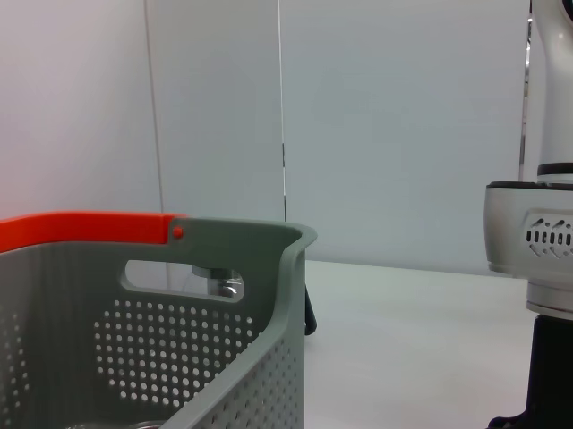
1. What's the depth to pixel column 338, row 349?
about 61.5 cm
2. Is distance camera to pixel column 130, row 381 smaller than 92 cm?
yep
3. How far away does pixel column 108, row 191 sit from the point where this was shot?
about 55.0 cm
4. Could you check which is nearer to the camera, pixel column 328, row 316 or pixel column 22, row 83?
pixel column 22, row 83
